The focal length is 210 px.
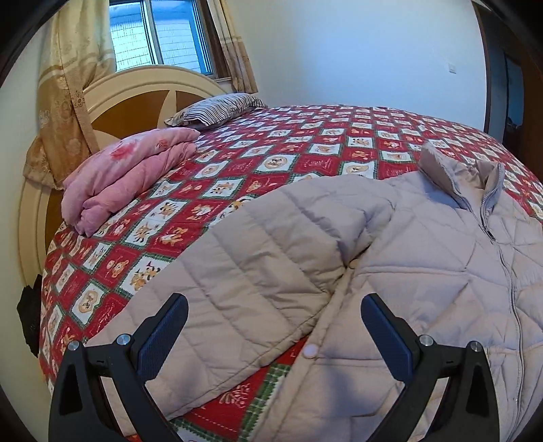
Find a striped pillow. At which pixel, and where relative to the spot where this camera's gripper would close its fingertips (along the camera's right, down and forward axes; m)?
(217, 108), offset (-0.313, -0.725, 0.885)

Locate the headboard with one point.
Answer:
(135, 98)

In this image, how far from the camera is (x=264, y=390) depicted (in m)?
0.154

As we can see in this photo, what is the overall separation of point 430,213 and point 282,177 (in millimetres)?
299

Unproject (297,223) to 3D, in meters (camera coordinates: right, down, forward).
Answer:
(0.028, -0.009, 0.235)

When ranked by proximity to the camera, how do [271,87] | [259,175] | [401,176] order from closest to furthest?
[401,176] → [259,175] → [271,87]

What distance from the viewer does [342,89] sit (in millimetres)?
1392

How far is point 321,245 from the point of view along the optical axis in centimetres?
21.6

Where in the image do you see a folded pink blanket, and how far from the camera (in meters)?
(125, 176), 0.513 meters

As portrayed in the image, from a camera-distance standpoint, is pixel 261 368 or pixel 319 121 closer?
pixel 261 368

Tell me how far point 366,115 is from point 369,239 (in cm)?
88.2

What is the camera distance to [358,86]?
1319 millimetres

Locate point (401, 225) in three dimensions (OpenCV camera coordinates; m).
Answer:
(0.146, -0.006, 0.207)

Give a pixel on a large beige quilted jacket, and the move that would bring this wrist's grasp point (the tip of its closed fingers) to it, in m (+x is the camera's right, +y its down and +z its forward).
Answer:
[424,283], offset (0.139, 0.013, 0.021)

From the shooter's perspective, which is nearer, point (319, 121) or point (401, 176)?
point (401, 176)

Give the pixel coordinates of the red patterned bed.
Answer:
[305, 153]

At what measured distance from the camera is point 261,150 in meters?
0.587

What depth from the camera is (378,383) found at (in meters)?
0.110

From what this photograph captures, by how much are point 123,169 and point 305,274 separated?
0.619 m

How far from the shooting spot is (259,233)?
0.237 m

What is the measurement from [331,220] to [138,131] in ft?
4.068

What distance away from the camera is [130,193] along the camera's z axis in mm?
509
